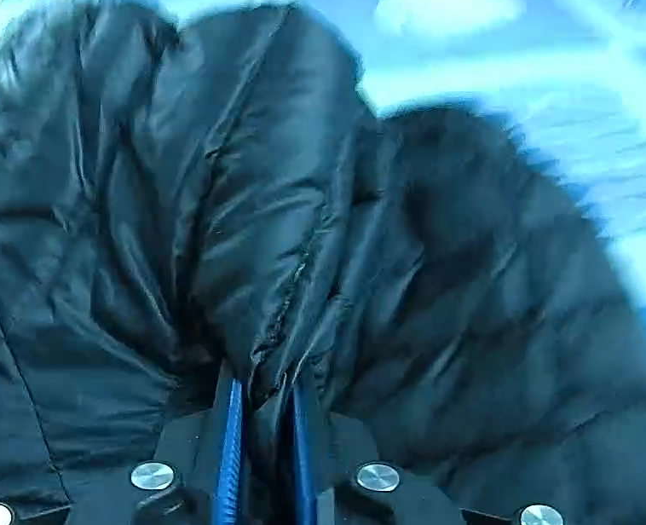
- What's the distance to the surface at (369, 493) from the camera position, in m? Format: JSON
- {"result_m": 0.073}
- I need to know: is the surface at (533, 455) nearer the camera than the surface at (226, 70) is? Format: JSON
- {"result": true}
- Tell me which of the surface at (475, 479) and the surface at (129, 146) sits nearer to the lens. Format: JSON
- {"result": "surface at (475, 479)"}
